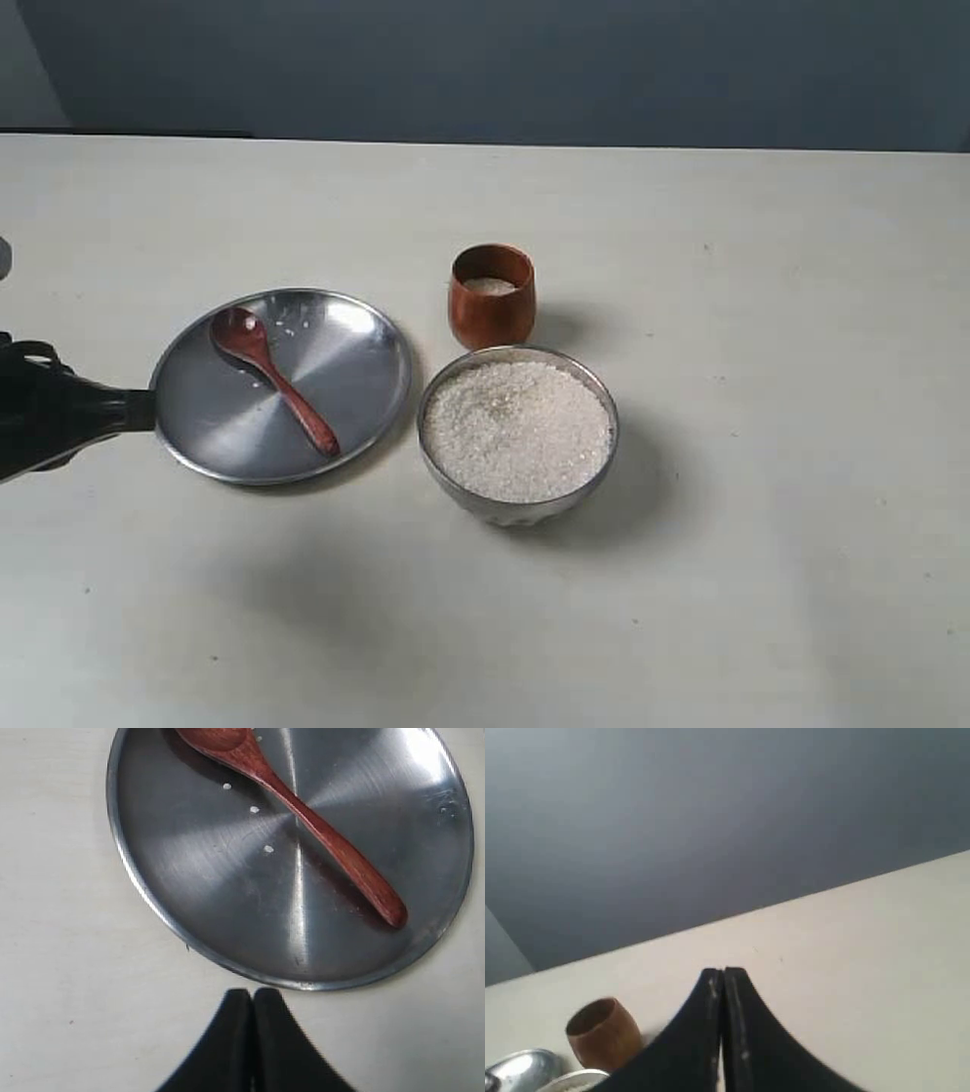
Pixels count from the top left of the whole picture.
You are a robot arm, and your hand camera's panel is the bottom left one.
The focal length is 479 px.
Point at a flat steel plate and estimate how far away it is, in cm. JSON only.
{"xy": [385, 802], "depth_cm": 27.8}
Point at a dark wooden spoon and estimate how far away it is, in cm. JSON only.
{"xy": [277, 787], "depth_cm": 25.1}
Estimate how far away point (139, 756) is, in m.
0.245
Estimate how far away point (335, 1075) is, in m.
0.078
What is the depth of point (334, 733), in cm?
28.4
